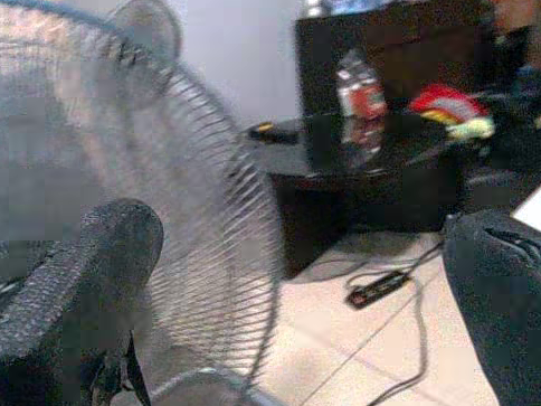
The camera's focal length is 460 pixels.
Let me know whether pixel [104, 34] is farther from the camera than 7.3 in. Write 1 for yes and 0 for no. 1
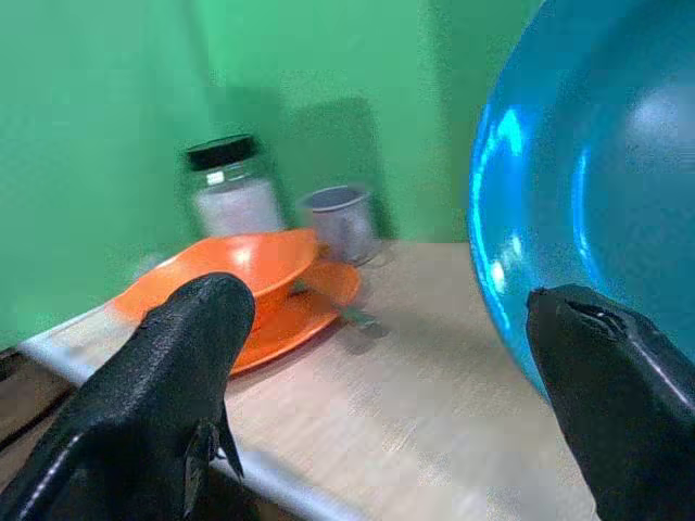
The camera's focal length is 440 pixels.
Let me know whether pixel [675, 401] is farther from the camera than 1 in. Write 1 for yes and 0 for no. 1
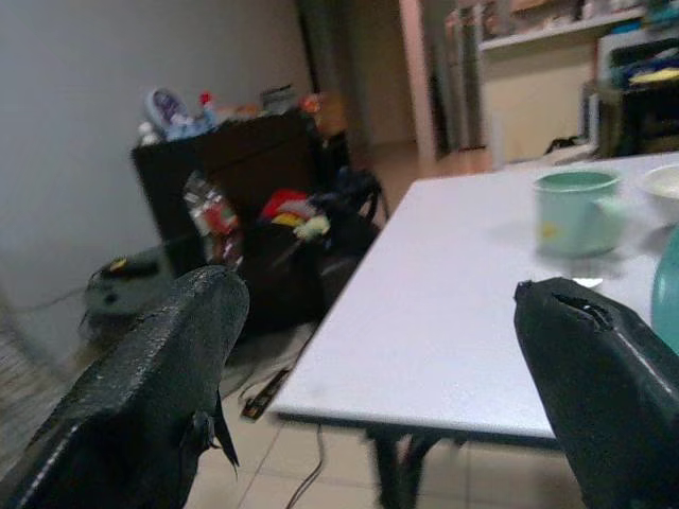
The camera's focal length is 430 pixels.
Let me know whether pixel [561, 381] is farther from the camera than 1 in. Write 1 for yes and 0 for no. 1
